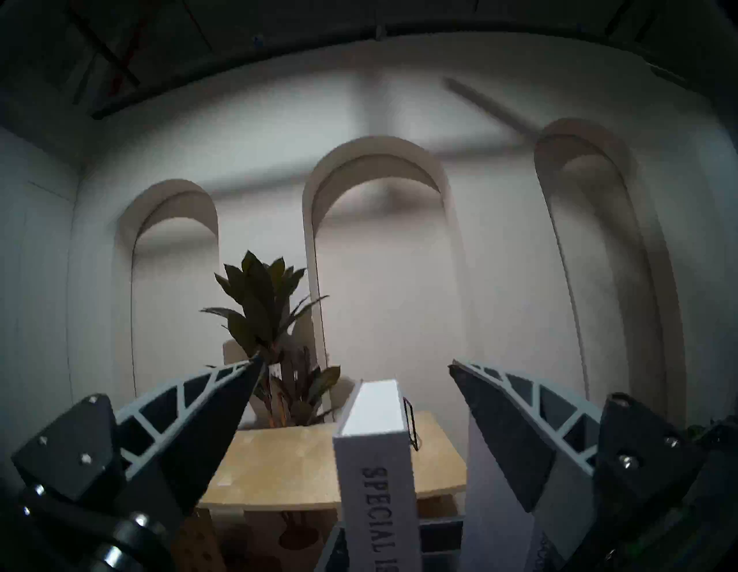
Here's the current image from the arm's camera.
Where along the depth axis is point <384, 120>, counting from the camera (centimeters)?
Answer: Roughly 153.9 cm from the viewpoint.
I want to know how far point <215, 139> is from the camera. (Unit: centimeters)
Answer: Somewhere near 160.3 cm.
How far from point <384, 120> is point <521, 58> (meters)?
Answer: About 1.089 m apart.
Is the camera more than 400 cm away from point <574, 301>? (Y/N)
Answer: N
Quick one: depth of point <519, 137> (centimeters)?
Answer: Approximately 146.2 cm.
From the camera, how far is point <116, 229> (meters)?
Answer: Close to 1.556 m.
